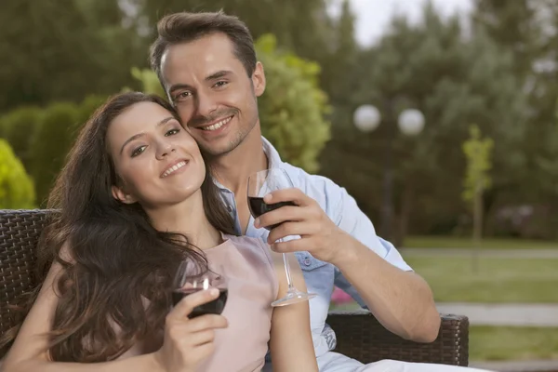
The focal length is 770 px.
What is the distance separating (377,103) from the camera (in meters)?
26.4

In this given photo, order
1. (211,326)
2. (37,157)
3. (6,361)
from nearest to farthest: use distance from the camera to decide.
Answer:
1. (211,326)
2. (6,361)
3. (37,157)

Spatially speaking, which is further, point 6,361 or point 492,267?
point 492,267

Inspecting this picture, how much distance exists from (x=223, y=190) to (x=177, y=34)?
0.61 meters

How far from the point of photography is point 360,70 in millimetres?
27172

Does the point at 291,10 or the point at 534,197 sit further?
the point at 534,197

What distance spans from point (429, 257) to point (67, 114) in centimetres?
1259

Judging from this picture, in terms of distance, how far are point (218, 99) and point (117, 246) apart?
72 cm

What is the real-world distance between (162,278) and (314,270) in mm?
690

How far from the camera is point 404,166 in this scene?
26688 mm

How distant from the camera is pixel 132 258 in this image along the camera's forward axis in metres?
2.35

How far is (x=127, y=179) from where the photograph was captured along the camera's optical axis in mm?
2352

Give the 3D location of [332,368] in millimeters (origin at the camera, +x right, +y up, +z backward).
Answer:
(178, -607, -2568)

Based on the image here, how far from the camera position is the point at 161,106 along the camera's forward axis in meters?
2.47

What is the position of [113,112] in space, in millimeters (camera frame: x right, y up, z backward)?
(-517, 231, -2422)

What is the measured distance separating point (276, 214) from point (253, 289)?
0.44 m

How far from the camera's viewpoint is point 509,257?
20.5 meters

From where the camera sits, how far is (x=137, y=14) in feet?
74.4

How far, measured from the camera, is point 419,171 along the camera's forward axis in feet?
87.3

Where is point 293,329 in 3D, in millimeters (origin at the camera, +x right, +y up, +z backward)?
(44, -438, -2357)

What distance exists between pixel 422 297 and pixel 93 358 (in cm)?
106

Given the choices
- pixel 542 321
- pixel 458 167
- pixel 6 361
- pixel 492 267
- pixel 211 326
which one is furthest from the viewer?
pixel 458 167

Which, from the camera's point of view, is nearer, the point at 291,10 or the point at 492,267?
the point at 492,267
